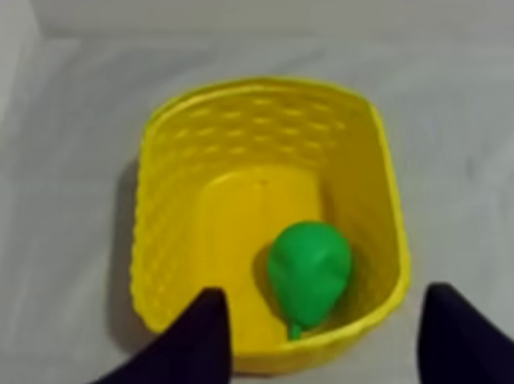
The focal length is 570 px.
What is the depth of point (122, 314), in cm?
47.7
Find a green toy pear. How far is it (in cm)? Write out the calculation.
Location: (308, 274)
Edge pixels: (293, 225), (329, 317)
Span in the image = sqrt((329 - 293)**2 + (317 - 225)**2) = 99 px
Actual span ~ 8.1 cm
Depth = focal length * actual span / span in the image = 570 * 8.1 / 99 = 46.6 cm
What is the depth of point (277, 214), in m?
0.536
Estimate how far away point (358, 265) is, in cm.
46.7
